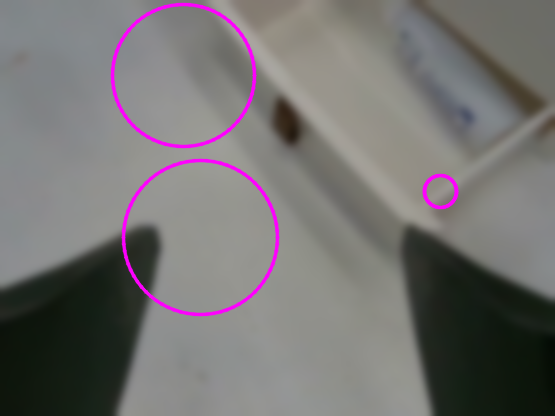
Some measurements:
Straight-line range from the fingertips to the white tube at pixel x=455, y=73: 26.2 cm.
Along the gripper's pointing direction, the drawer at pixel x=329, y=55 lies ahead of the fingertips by 27.5 cm.
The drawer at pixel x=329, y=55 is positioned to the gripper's right.
